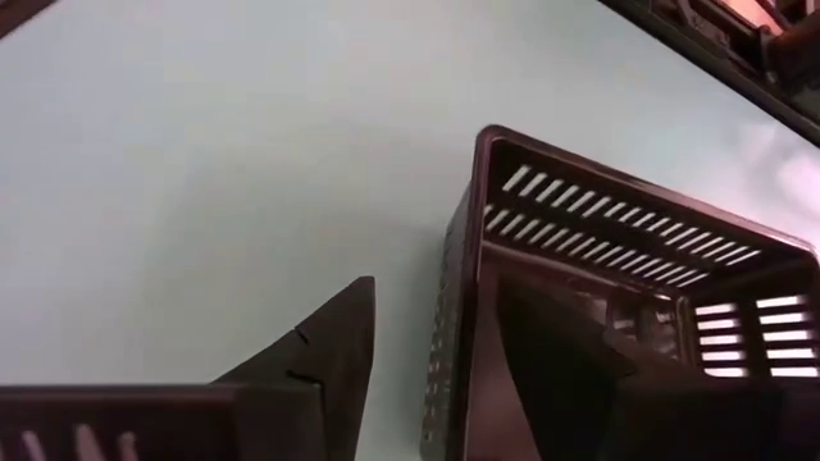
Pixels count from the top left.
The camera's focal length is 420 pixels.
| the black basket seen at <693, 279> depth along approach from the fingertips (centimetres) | 6.4 |
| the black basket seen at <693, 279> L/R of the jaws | right |
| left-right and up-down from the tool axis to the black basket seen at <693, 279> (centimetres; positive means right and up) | [11.3, -2.6] |
